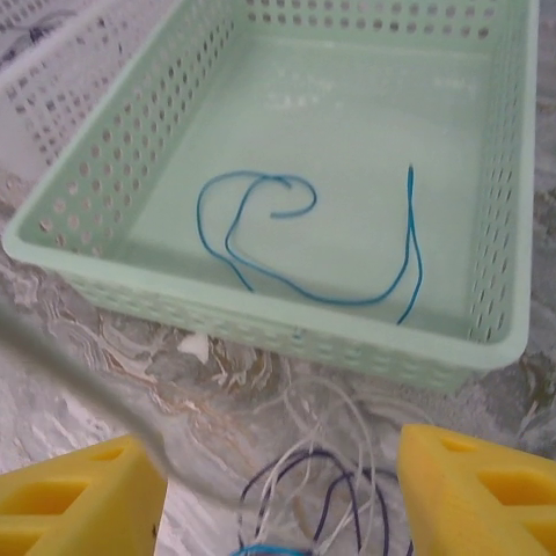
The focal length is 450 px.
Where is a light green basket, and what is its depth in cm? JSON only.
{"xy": [336, 93], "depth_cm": 38.7}
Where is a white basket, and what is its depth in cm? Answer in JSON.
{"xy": [14, 115], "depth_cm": 29.2}
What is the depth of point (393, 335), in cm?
18.3
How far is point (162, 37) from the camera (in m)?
0.326
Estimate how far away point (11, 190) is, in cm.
37.1
